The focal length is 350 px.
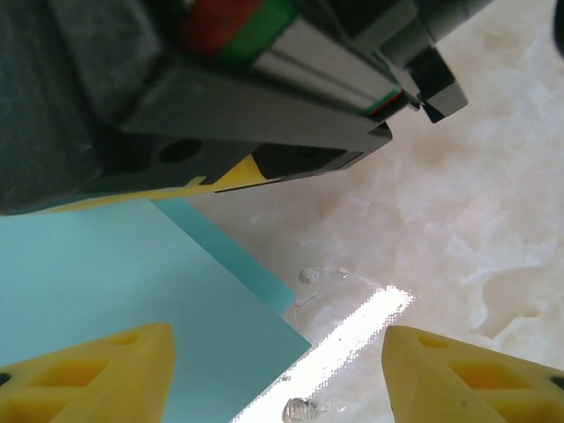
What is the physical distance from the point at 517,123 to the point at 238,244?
152 mm

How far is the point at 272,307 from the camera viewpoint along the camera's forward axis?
0.478 feet

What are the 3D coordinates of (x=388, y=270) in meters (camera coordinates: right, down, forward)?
(0.050, 0.025, 0.156)

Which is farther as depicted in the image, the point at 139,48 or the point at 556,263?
the point at 556,263

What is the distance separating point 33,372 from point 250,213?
0.309ft

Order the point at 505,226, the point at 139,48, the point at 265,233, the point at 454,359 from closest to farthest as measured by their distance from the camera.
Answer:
1. the point at 139,48
2. the point at 454,359
3. the point at 265,233
4. the point at 505,226

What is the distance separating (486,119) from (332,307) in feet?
0.394

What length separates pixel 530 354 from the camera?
0.165 metres

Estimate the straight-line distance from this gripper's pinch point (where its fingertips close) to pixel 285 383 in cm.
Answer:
6.2

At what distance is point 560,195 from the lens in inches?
6.89

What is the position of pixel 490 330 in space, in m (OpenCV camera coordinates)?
(0.101, 0.055, 0.162)

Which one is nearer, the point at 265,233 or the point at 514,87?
the point at 265,233

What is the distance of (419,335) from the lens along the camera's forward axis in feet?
0.271

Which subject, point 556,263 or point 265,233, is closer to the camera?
point 265,233

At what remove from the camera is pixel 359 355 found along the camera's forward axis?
150mm

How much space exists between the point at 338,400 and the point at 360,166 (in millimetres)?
103

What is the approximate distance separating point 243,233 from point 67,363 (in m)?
0.084

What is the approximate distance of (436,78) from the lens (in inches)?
2.68

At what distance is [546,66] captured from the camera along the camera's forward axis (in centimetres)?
17.9

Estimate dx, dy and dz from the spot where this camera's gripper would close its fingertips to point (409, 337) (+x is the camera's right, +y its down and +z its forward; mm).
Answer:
(30, -6, -13)

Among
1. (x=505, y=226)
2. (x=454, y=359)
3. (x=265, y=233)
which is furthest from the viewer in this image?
(x=505, y=226)

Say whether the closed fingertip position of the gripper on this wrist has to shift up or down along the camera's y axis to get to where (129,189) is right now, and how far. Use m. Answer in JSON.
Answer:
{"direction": "up", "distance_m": 0.038}

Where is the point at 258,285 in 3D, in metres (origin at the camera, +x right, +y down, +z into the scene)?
(-0.007, 0.030, 0.145)

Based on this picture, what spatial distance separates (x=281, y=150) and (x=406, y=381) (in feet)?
0.197

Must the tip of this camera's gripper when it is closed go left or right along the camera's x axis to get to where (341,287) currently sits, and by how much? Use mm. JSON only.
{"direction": "right", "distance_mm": 28}

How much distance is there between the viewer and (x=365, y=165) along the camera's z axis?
0.157 meters

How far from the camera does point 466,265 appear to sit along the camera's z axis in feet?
0.534
